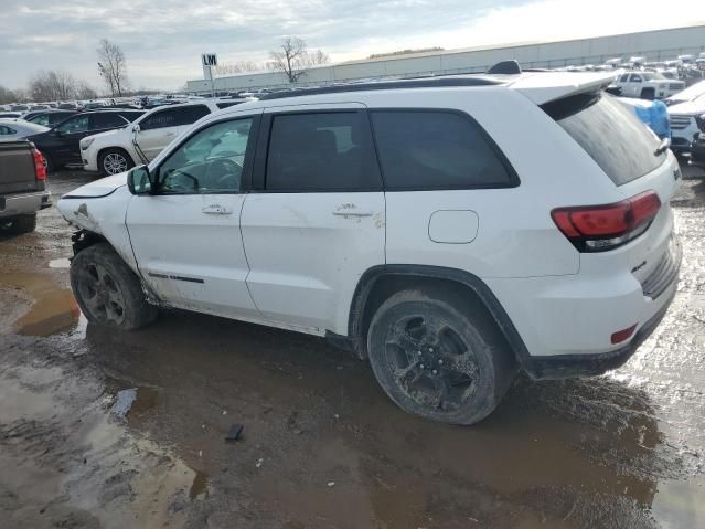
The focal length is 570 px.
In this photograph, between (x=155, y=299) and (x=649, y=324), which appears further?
(x=155, y=299)

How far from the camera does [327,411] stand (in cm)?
361

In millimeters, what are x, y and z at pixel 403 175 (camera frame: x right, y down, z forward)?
(278, -490, 3131)

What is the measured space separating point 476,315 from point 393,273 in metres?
0.50

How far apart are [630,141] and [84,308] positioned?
15.0ft

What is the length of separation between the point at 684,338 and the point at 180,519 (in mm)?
3533

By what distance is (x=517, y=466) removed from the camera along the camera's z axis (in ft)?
9.82

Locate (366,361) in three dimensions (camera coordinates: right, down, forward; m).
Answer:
(0.11, 0.72, 4.24)

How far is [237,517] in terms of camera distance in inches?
109

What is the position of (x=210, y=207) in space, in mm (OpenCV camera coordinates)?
(-969, -391, 3885)

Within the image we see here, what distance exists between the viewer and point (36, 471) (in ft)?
10.6

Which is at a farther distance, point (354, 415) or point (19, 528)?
point (354, 415)

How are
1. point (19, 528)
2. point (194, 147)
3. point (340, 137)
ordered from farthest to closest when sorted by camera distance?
point (194, 147)
point (340, 137)
point (19, 528)

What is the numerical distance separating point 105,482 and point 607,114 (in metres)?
3.41

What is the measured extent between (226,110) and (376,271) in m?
1.70

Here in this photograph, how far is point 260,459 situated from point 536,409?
166 cm

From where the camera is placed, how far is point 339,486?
2942 mm

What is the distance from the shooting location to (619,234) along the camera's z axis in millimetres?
2675

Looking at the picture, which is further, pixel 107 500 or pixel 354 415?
pixel 354 415

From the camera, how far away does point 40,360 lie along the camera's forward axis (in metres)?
4.64

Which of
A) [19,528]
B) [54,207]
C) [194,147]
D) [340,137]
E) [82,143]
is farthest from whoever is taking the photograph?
[82,143]

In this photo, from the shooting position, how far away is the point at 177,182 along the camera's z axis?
420 cm

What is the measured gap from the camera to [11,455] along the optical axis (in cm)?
339
